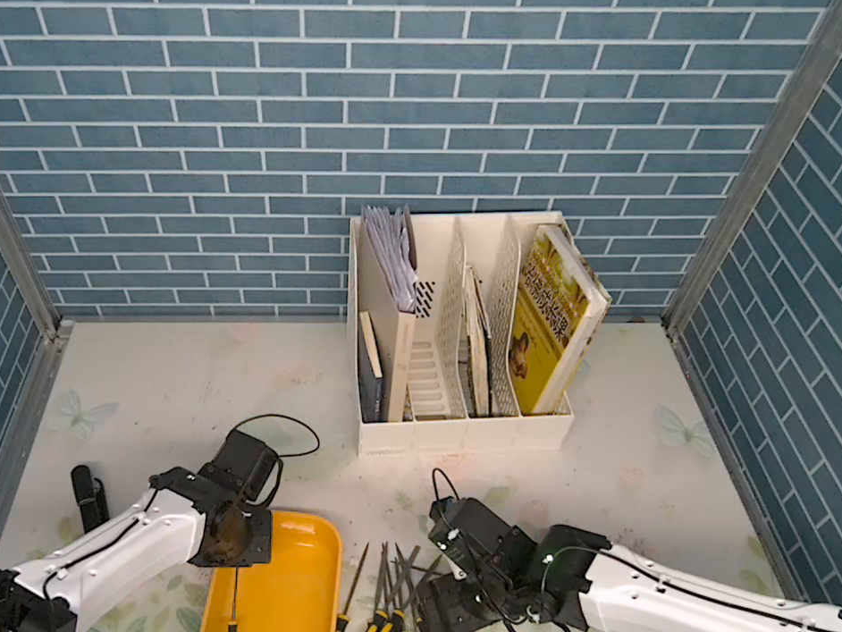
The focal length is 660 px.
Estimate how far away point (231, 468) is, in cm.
71.3
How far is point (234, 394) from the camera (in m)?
1.129
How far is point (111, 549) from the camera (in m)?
0.524
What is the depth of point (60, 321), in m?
1.259
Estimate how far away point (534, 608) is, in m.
0.586
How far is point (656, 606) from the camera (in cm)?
52.0
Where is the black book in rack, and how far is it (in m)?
(374, 390), 0.933 m
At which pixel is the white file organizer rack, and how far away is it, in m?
(457, 344), 1.032 m
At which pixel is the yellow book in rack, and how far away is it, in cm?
(561, 306), 94.1 cm
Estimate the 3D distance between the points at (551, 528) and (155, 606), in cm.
55.2
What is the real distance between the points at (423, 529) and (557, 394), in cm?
29.7
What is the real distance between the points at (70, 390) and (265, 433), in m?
0.353
